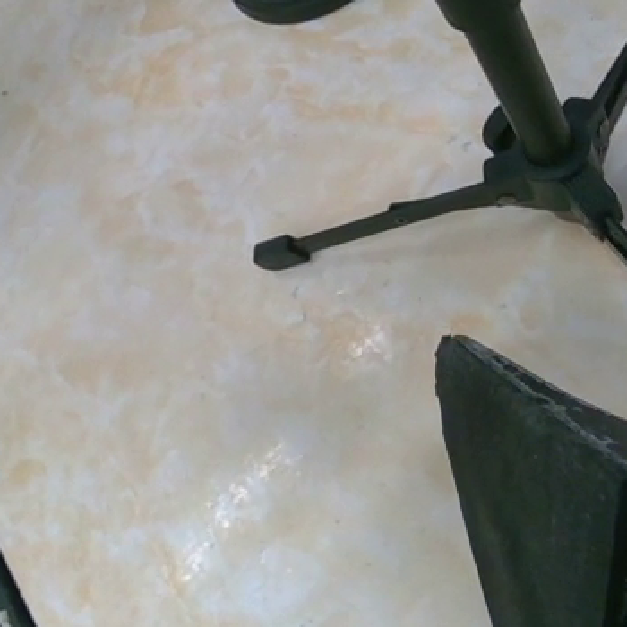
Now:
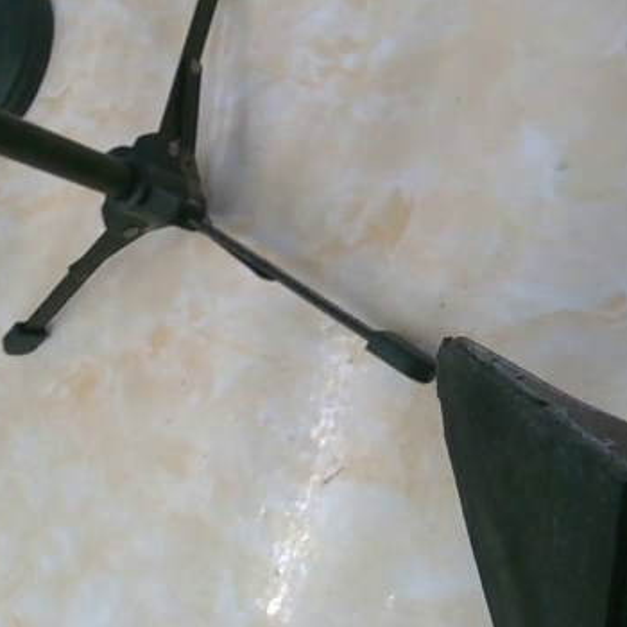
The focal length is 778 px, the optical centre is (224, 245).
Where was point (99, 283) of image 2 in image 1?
[403, 233]
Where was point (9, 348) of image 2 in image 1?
[259, 257]
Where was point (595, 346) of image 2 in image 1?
out of view
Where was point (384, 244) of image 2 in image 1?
out of view
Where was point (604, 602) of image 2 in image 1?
on the gripper
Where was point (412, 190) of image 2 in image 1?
out of view
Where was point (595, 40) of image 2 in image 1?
out of view
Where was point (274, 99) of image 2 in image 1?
out of view
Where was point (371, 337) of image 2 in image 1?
out of view
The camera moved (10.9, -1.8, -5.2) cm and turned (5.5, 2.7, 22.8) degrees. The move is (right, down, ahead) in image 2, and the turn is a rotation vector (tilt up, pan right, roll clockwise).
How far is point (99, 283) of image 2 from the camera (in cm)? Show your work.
Same point in image 1: (403, 233)
Lens distortion: small
Corrected for the turn = (403, 233) rotated by (-5.5, -2.7, -22.8) degrees = (362, 245)
Parallax in x = 362 − 99 = 263 px
Pixels from centre = 362 − 224 = 138 px
Depth = (focal length × move right − pixels from centre × move ahead) / parallax = (778 × 10.9 − 138 × (-5.2)) / 263 = (8480.2 − (-717.6)) / 263 = 9197.8 / 263 = 35.0 cm
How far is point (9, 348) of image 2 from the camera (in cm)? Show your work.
Same point in image 1: (259, 257)
Lens distortion: small
Corrected for the turn = (259, 257) rotated by (-5.5, -2.7, -22.8) degrees = (240, 323)
Parallax in x = 240 − 9 = 231 px
Pixels from centre = 240 − 224 = 16 px
Depth = (focal length × move right − pixels from centre × move ahead) / parallax = (778 × 10.9 − 16 × (-5.2)) / 231 = (8480.2 − (-83.2)) / 231 = 8563.4 / 231 = 37.1 cm
